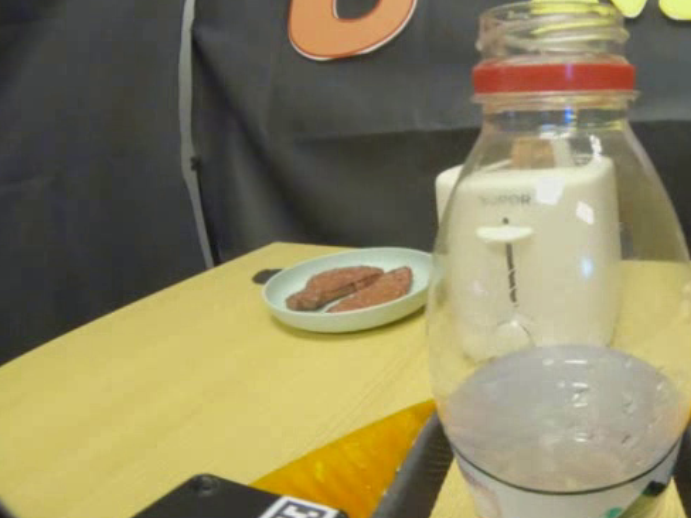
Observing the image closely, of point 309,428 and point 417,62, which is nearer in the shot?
point 309,428

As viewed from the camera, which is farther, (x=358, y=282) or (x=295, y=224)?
(x=295, y=224)

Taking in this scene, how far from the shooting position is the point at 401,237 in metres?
0.76

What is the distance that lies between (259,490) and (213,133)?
1.02 m

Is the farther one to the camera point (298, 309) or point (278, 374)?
point (298, 309)

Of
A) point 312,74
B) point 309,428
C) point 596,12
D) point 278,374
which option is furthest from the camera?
point 312,74

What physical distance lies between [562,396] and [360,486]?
0.06 m

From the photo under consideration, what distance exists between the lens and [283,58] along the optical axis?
2.740 ft

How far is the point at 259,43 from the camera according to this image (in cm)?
86.9

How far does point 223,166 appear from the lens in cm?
100.5

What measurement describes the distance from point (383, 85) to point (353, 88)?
6.1 centimetres

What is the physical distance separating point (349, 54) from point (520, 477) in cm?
79.5

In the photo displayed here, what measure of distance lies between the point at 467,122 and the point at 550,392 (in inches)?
24.49

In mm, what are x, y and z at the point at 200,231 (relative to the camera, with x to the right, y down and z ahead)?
(-353, -64, 1067)

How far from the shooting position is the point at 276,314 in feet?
1.52

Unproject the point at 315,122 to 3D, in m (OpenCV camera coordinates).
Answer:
(-0.069, -0.271, 0.811)

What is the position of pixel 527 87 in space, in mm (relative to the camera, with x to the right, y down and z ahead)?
(35, -41, 85)

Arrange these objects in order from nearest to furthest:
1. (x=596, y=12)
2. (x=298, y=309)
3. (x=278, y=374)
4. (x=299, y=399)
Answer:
(x=596, y=12)
(x=299, y=399)
(x=278, y=374)
(x=298, y=309)

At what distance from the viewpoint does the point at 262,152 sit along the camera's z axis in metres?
0.91

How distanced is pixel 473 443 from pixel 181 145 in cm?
105.4

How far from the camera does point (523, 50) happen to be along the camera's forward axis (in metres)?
0.08

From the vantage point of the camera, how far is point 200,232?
3.499ft

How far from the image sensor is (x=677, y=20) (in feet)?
1.38
